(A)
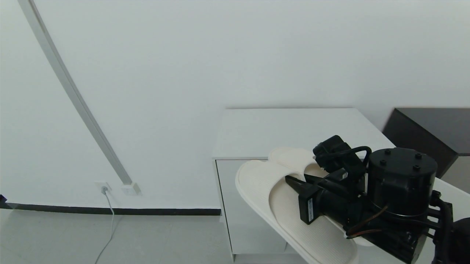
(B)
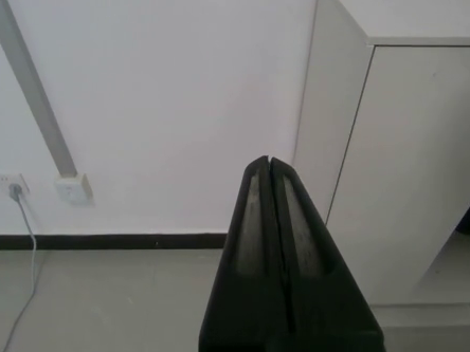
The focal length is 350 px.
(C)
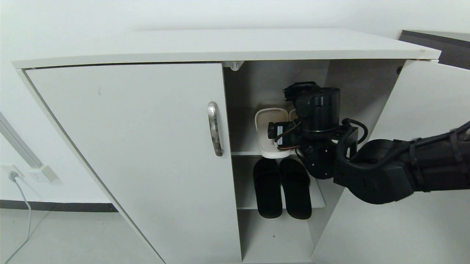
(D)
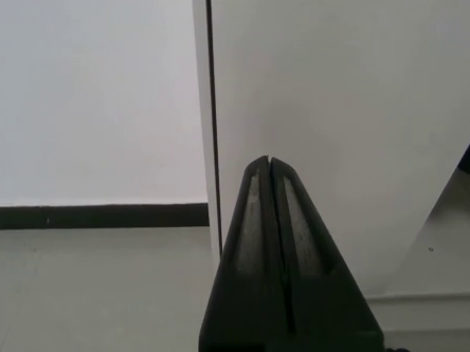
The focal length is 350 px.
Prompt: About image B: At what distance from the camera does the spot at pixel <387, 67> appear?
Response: Maybe 0.360 m.

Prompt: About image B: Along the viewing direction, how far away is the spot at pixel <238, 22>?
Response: 0.594 m, roughly.

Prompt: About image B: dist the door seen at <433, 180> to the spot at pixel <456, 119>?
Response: Roughly 0.105 m in a straight line.

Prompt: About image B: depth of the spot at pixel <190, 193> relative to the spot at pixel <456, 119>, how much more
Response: The gap is 0.449 m.

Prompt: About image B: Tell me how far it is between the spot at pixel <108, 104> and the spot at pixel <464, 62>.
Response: Straight line: 0.592 m.

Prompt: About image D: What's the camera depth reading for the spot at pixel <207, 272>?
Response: Maybe 0.646 m.

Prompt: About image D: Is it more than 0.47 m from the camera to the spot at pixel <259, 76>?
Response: No

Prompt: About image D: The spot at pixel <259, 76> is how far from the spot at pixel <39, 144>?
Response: roughly 0.497 m

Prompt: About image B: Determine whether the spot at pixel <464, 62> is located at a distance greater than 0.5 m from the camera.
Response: No

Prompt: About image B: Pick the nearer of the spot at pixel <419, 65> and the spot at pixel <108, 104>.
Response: The spot at pixel <419, 65> is the nearer one.

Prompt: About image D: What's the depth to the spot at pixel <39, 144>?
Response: Somewhere near 0.595 m.

